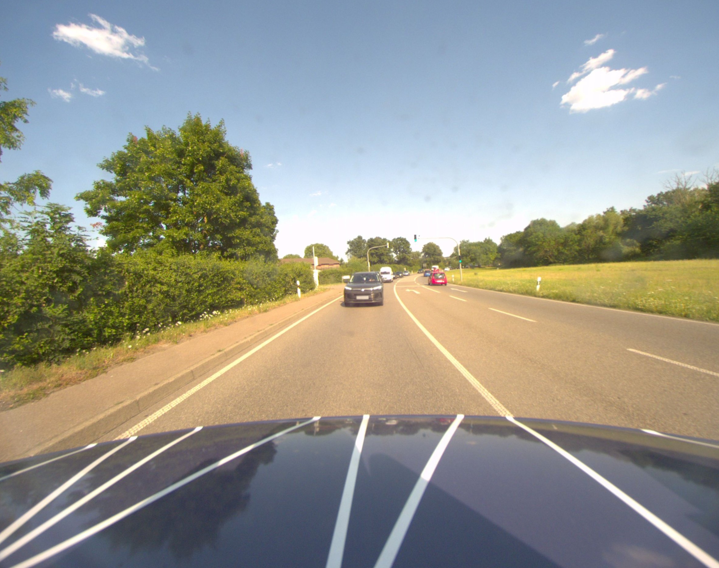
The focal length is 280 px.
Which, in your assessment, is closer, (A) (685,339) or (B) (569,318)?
(A) (685,339)

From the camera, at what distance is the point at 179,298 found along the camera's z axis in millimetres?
8153

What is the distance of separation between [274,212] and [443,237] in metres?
19.1

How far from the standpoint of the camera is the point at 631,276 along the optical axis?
17.7 m

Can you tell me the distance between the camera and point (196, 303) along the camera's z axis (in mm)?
8653

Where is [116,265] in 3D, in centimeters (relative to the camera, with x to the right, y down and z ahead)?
(-567, -45, 668)

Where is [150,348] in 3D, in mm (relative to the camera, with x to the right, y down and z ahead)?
(-4371, 1353, 6020)

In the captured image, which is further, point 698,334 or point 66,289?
point 698,334

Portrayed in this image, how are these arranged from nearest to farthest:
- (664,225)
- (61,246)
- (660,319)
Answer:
1. (61,246)
2. (660,319)
3. (664,225)

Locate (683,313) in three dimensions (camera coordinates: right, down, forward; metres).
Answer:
(9.42, 0.85, 7.86)

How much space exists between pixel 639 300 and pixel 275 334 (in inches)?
491

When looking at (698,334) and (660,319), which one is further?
(660,319)

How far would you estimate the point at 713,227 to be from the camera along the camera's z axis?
38.8 meters

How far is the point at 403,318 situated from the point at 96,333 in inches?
320

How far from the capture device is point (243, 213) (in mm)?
16574

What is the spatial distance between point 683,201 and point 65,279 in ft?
257

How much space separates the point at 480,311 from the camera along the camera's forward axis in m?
10.8

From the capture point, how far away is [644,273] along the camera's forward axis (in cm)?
1805

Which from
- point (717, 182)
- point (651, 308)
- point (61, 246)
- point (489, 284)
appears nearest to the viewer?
point (61, 246)

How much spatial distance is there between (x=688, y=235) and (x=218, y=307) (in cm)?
6544

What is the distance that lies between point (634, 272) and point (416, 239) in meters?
19.2

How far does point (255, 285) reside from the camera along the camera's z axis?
13158 mm

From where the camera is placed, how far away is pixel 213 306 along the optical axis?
31.7ft
